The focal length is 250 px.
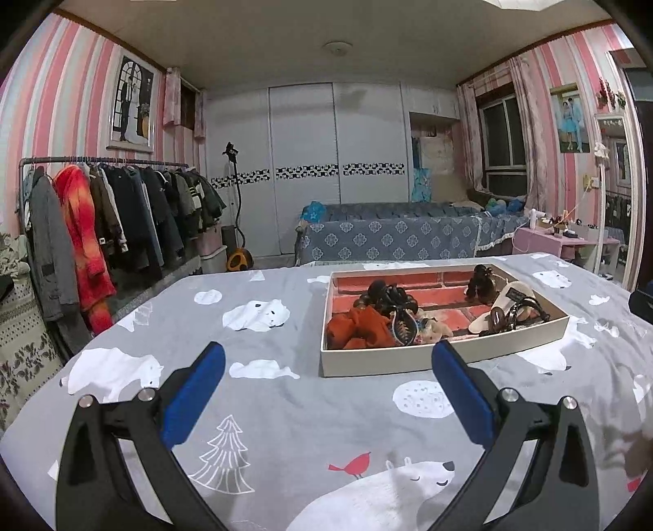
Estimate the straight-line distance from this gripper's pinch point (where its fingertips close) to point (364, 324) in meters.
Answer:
0.13

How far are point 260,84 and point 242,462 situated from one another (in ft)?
13.14

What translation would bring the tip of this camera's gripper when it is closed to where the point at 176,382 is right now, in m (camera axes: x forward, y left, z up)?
(-0.061, 0.052, -0.005)

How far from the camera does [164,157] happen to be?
2.17m

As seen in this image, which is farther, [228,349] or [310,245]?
[310,245]

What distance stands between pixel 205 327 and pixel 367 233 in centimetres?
132.9

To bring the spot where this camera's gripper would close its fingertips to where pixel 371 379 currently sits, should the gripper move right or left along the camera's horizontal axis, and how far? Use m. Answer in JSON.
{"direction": "right", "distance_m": 0.045}

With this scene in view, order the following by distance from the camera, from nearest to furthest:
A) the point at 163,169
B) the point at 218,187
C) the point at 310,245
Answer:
the point at 310,245 < the point at 163,169 < the point at 218,187

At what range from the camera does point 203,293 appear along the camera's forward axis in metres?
0.46

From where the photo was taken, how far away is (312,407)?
202 millimetres

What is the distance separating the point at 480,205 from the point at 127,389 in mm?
3732

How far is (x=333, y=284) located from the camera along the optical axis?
0.46 m

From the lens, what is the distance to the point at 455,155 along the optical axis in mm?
3329

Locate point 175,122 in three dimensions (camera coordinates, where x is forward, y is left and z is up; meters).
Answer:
(2.036, 1.660, 1.597)

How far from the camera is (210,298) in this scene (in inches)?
17.26

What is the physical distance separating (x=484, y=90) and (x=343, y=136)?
2198mm

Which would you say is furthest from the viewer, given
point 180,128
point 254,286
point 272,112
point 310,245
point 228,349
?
point 272,112

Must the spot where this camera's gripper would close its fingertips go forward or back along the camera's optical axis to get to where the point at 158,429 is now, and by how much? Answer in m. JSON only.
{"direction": "back", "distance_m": 0.082}

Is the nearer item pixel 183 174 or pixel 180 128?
pixel 183 174

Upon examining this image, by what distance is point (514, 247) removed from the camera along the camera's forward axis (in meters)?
1.53

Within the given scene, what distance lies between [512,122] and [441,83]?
139.9cm

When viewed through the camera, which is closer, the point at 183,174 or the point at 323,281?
the point at 323,281

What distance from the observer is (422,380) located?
22.0 centimetres

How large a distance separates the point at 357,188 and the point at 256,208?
146.2 cm

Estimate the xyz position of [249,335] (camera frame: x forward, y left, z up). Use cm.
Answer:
(32.1, 10.4, -9.0)

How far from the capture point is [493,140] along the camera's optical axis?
2665 millimetres

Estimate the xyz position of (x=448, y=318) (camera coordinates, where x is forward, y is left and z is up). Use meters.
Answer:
(0.323, -0.173, -0.071)
